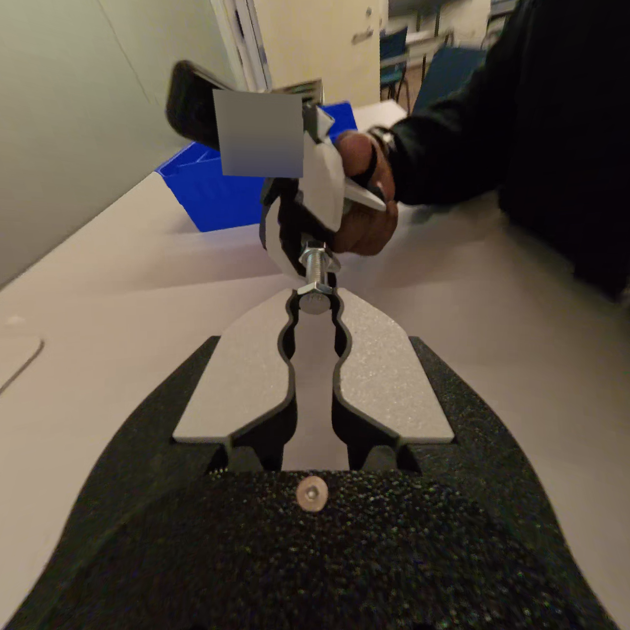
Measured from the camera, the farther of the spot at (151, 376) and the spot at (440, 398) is the spot at (151, 376).
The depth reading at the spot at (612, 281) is 8.0 inches.
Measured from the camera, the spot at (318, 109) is 6.6 inches away.
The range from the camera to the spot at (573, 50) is 7.4 inches.
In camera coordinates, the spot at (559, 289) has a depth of 9.0 inches.
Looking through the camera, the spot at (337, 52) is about 82.0 inches away.
